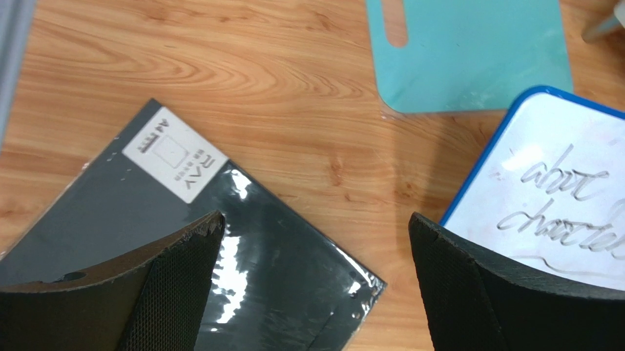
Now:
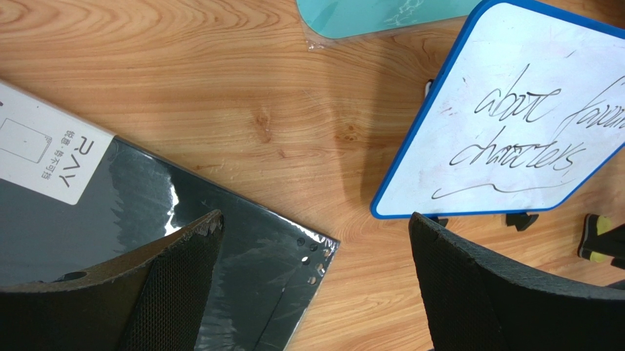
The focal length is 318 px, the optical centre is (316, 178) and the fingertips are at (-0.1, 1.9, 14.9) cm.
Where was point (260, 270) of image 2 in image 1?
[312, 293]
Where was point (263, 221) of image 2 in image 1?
[323, 248]
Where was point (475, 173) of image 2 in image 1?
[524, 242]
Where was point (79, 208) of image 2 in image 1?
[191, 207]
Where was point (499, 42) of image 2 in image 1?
[542, 123]
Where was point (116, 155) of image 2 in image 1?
[226, 173]
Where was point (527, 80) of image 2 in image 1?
[571, 159]
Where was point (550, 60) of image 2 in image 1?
[593, 145]
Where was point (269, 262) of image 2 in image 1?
[322, 288]
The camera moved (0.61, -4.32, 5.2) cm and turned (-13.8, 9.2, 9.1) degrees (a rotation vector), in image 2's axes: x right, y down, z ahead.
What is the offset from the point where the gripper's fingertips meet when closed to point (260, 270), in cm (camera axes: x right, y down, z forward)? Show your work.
In image 1: (312, 293)
Lens distortion: small
With the camera's turn undone = (312, 293) rotated by (13.8, -9.2, -9.1) degrees = (274, 216)
Shift in y = 216 - 270 = -54 px
Pixels from centre = 216 - 178 = 38 px
Depth = (focal length * move down - pixels from centre * move ahead) / shift = (318 * (-4.32) - 38 * 5.2) / (-54) = (-1373.76 - 197.6) / (-54) = -1571.36 / (-54) = 29.1 cm
Right of the camera = (x - centre x) * depth / focal length = (260 - 316) * 29.1 / 318 = -5.1 cm
Down from the camera = (y - centre y) * depth / focal length = (270 - 178) * 29.1 / 318 = 8.4 cm
Offset = (right, down, depth) - fingertips = (-5.1, 8.4, 29.1) - (-0.1, 1.9, 14.9) = (-5.0, 6.5, 14.2) cm
Between the fingers? no
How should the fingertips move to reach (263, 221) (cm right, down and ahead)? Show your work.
In image 1: (323, 248)
Lens distortion: small
With the camera's turn undone = (323, 248) rotated by (13.8, -9.2, -9.1) degrees = (277, 173)
Shift in y = 173 - 221 = -48 px
Pixels from centre = 173 - 178 = -5 px
Depth = (focal length * move down - pixels from centre * move ahead) / shift = (318 * (-4.32) - (-5) * 5.2) / (-48) = (-1373.76 - (-26)) / (-48) = -1347.76 / (-48) = 28.1 cm
Right of the camera = (x - centre x) * depth / focal length = (263 - 316) * 28.1 / 318 = -4.7 cm
Down from the camera = (y - centre y) * depth / focal length = (221 - 178) * 28.1 / 318 = 3.8 cm
Offset = (right, down, depth) - fingertips = (-4.7, 3.8, 28.1) - (-0.1, 1.9, 14.9) = (-4.6, 1.9, 13.2) cm
Between the fingers? no
